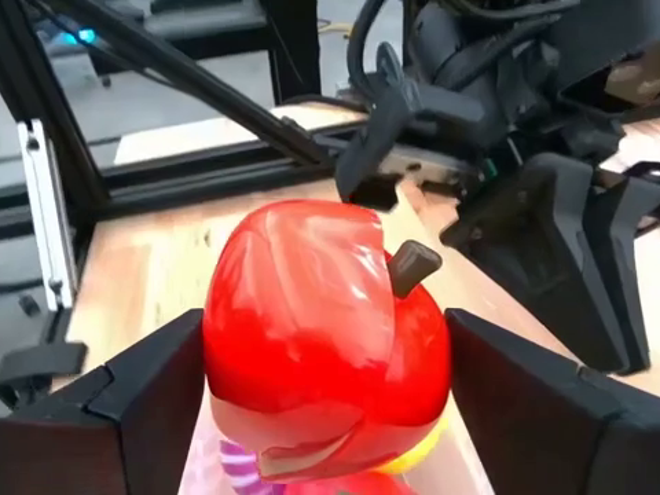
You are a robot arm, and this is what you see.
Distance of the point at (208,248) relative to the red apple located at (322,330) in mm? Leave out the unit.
315
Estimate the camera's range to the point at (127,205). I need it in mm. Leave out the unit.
417
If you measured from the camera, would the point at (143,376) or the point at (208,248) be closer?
point at (143,376)
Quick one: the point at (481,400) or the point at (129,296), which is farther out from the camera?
point at (129,296)
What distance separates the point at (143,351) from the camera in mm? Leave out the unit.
76
